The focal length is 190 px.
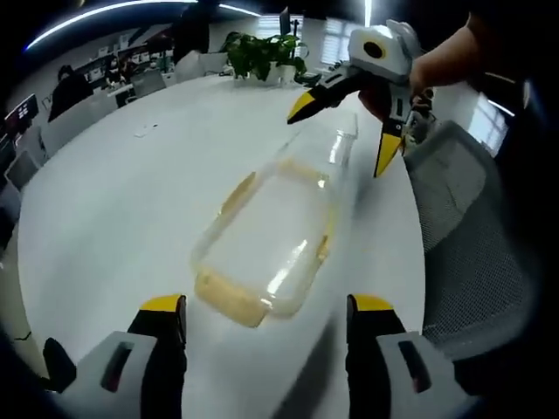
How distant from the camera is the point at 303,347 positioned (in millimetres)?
115

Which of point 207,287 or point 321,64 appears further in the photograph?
point 321,64

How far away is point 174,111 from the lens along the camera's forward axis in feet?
1.50

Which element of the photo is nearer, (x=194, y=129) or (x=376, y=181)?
(x=376, y=181)

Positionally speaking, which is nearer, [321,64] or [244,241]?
[244,241]

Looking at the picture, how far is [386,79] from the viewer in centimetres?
15.5

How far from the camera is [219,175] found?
0.799ft

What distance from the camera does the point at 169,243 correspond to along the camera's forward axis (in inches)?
6.57

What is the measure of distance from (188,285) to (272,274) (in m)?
0.08

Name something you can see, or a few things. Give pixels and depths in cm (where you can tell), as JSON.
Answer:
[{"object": "grey mesh chair", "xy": [463, 236]}, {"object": "white table", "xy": [114, 201]}, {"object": "potted plant", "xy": [262, 52], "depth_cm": 54.3}, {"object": "clear plastic food container", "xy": [266, 240]}]

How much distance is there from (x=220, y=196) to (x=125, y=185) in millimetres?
174

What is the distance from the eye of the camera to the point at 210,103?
0.49 metres

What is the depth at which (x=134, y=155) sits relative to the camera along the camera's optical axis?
279 millimetres

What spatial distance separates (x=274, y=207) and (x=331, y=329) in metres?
0.14

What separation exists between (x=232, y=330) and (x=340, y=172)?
0.833 feet

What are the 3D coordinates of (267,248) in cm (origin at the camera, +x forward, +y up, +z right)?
(17.5, -3.6, -0.7)

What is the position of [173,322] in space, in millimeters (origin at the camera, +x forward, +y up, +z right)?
(69, -55, -51)

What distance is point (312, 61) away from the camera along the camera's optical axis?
3911mm
